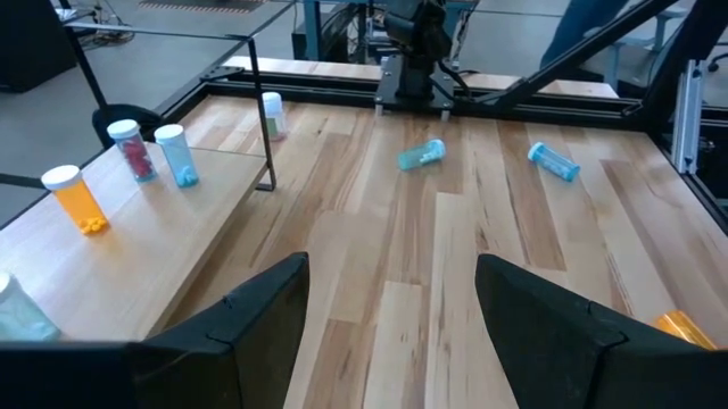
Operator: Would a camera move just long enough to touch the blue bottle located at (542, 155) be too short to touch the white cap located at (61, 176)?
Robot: No.
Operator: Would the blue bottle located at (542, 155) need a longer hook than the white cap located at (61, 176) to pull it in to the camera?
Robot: Yes.
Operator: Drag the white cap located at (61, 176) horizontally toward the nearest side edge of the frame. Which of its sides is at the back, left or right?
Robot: Right.
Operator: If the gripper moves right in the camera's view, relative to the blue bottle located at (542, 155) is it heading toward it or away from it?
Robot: Toward it.
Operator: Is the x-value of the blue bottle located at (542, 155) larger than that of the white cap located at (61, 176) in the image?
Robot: Yes.
